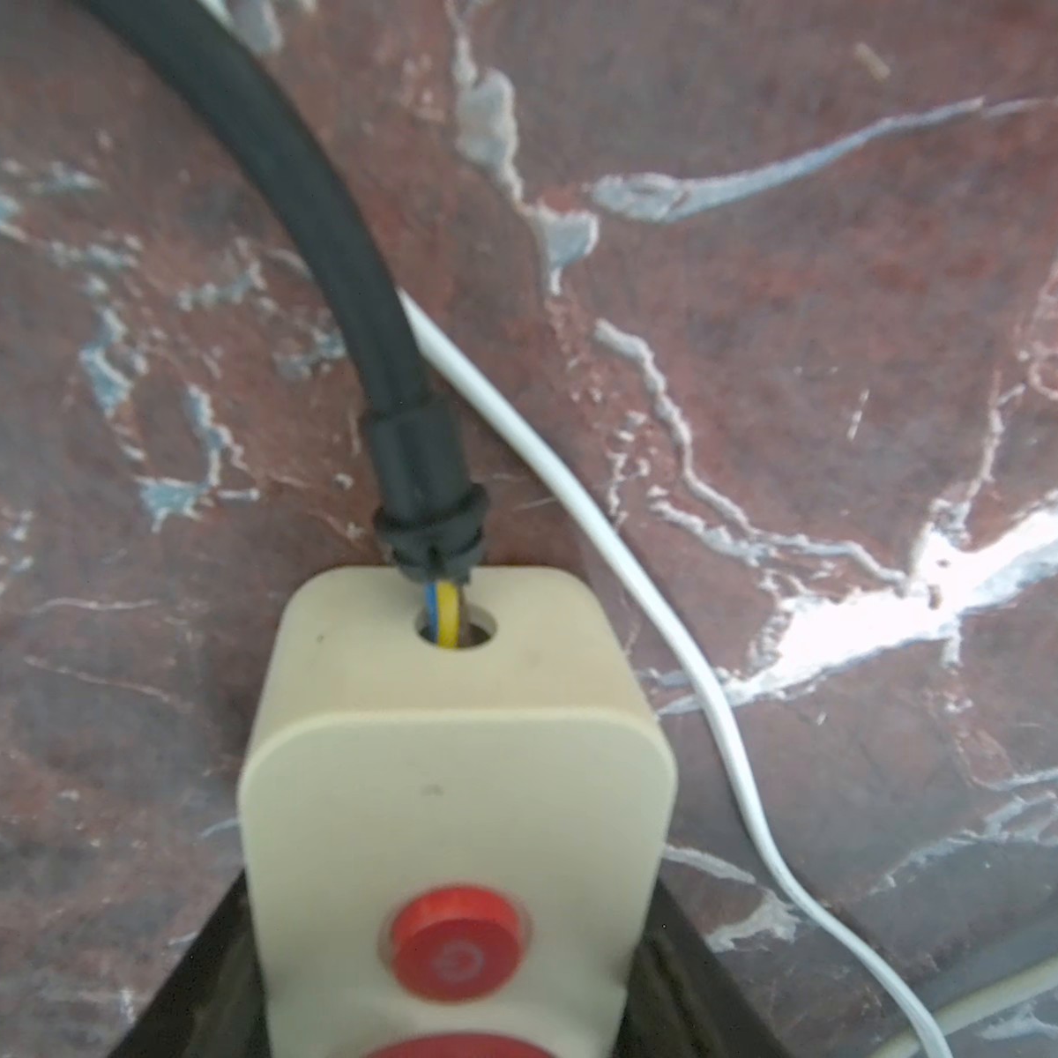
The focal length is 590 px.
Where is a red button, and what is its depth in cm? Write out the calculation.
Pixel: (458, 953)
Opposite edges: (392, 946), (522, 941)
Apparent span = √((522 - 392)² + (946 - 941)²) = 130 px
Actual span ≈ 1.5 cm
Depth = focal length × actual span / apparent span = 590 × 1.5 / 130 = 6.8 cm
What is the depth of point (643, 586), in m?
0.088
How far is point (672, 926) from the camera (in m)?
0.073
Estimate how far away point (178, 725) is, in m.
0.089
